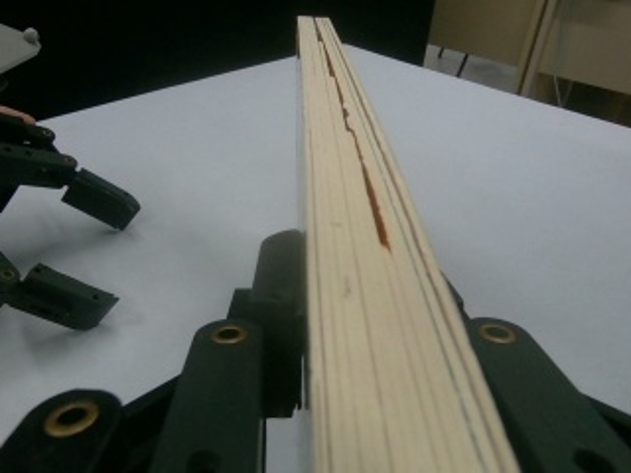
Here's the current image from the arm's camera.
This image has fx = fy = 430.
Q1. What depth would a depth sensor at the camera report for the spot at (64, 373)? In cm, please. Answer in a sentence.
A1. The spot at (64, 373) sits about 18.7 centimeters away.

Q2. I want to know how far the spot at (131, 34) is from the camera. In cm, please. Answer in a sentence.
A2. It's 100.6 centimeters away.

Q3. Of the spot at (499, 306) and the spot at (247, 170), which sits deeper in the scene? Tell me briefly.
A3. The spot at (247, 170), I'd say.

